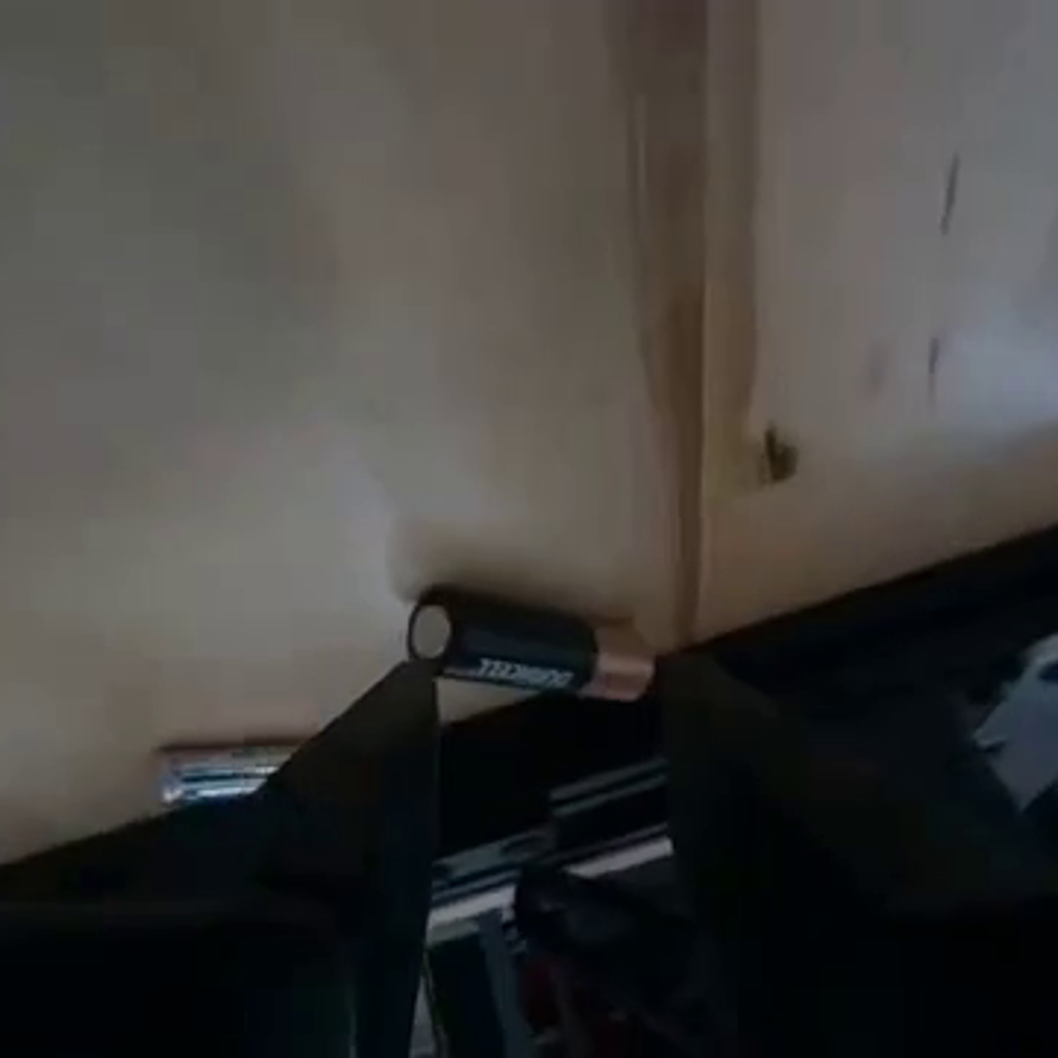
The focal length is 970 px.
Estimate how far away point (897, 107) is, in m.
0.10
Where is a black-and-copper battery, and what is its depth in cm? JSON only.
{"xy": [495, 642], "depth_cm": 15.7}
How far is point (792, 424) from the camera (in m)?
0.14
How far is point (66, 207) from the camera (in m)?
0.09
